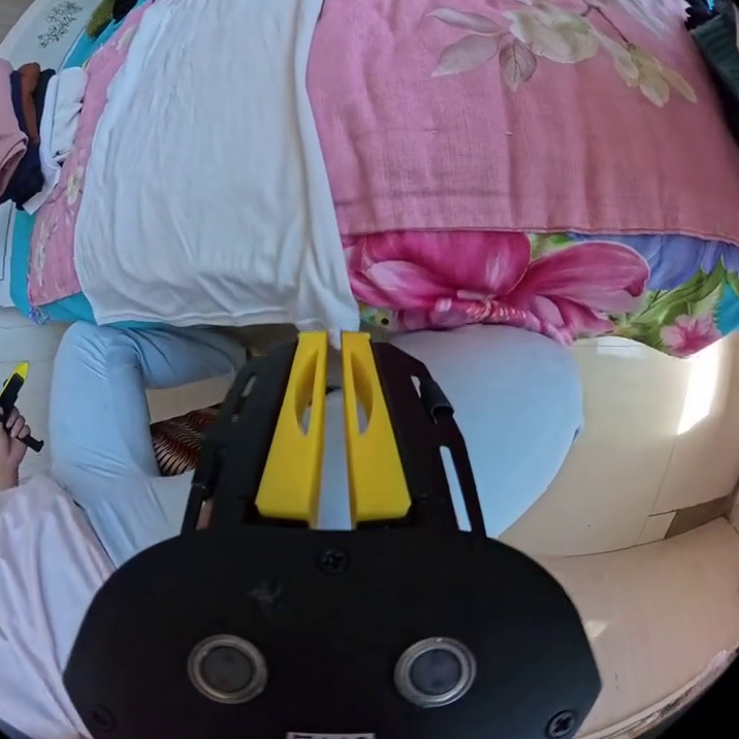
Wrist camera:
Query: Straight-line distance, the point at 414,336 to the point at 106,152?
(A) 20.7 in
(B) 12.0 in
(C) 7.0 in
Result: A
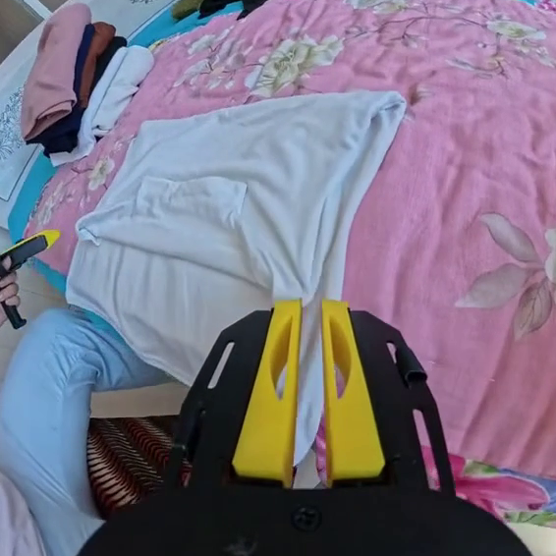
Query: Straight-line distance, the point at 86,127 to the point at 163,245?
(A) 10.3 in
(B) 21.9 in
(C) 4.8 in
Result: B
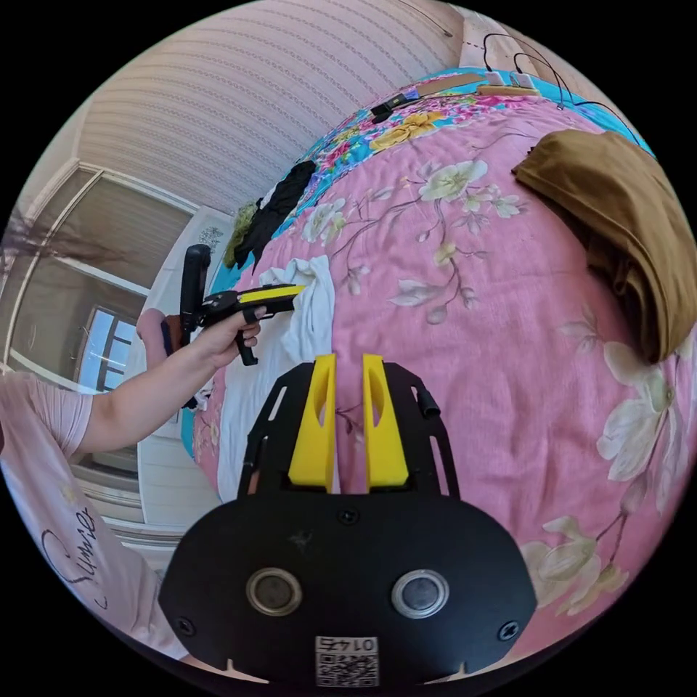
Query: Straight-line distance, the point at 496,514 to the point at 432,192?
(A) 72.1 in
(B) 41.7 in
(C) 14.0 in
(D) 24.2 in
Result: C
